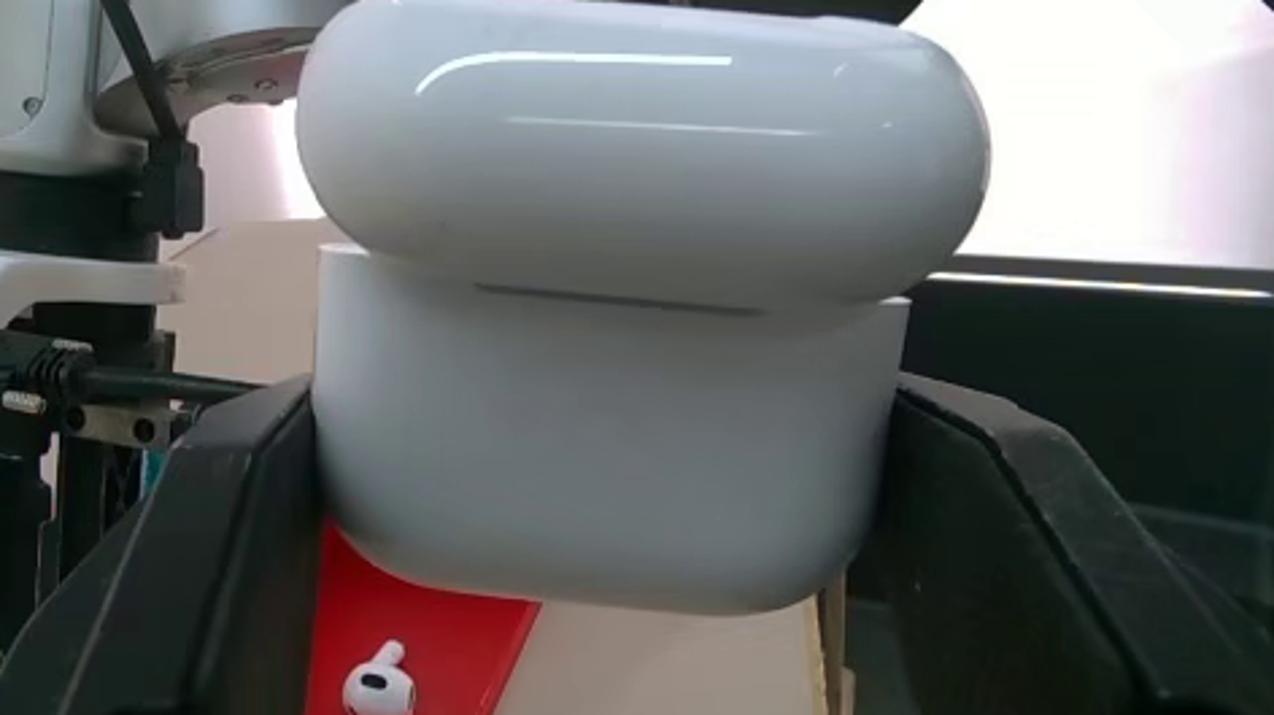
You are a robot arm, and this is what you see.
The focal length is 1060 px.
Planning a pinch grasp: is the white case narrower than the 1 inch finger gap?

no

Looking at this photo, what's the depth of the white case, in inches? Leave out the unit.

3

